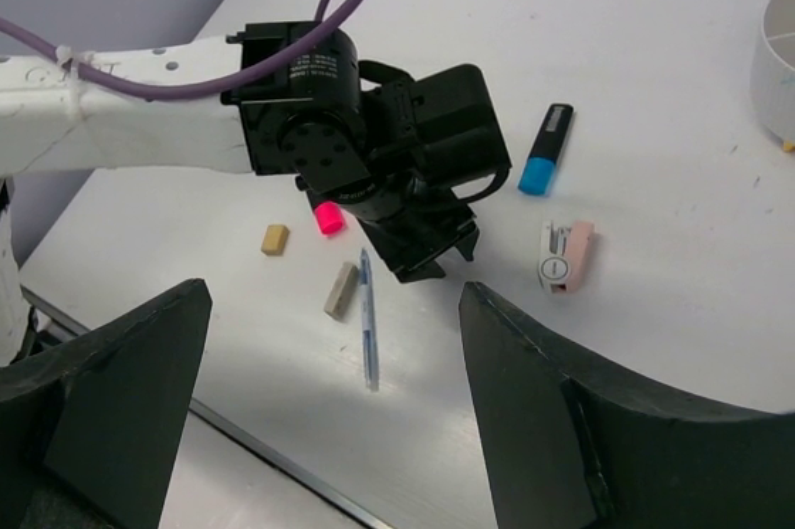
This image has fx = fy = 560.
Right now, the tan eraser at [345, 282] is 393 mm from the gripper tips.
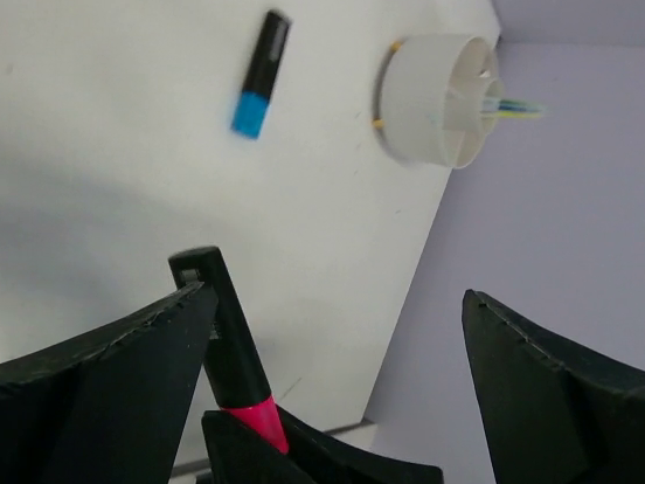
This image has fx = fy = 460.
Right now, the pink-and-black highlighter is 85 mm from the gripper tips.
